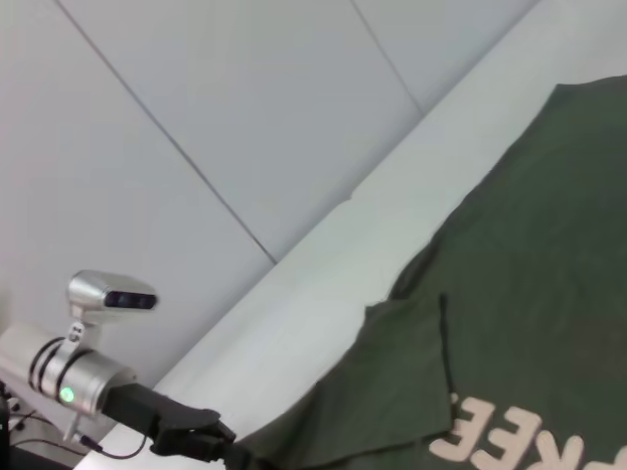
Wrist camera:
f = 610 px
Estimate the distance that separates the point at column 386, row 281 and the grey wall at column 194, row 97. Give it in meters. Round it. 0.44
Please tell me whether the point at column 126, row 183 or the point at column 386, row 281 is farther from the camera. point at column 126, row 183
From the camera, how far is the grey wall at column 194, row 97 in meters? Round it. 0.93
If you stretched a string from the point at column 328, row 187 straight to the point at column 126, row 183, how long would it be in meters? Round it. 0.33
please estimate depth for the point at column 328, row 187
Give it in meters. Round it. 1.04
How much farther from the camera is the point at column 220, row 216 than the point at column 582, row 334 in meters? Round it. 0.51
From the camera's point of view, which is nearer: the point at column 485, row 181 or the point at column 469, row 407? point at column 469, row 407
Please compute the straight-line distance between the point at column 469, row 407 and the point at column 220, row 216. Give it in meters. Round it. 0.58
